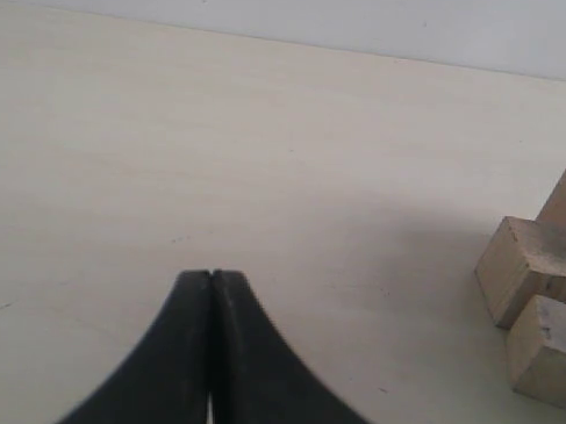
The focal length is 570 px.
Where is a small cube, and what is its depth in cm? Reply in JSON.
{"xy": [546, 337], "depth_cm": 29.9}
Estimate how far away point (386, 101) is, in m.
0.588
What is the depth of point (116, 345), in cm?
31.2
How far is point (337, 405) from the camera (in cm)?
7.2
